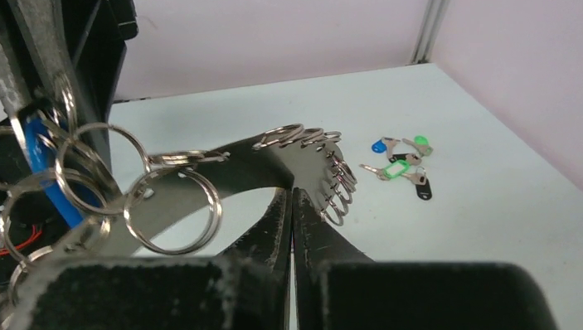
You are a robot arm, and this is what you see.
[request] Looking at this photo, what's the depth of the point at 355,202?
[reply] 515 mm
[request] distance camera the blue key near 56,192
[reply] 99 mm
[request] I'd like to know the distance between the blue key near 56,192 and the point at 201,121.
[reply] 544 mm
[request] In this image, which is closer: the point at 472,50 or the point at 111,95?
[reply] the point at 111,95
